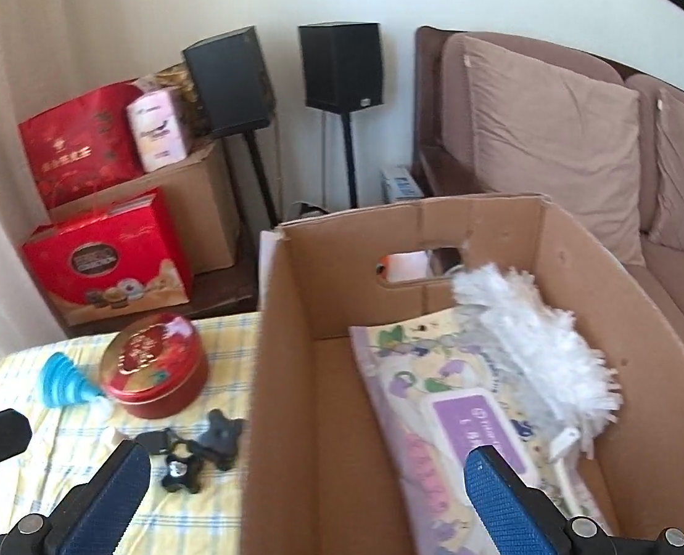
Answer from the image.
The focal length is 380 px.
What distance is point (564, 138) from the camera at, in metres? 0.753 m
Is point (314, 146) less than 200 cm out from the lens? yes
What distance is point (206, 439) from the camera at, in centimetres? 29.0 cm
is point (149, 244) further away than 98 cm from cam no
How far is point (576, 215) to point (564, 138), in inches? 7.4 in
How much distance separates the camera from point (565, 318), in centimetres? 26.5 cm
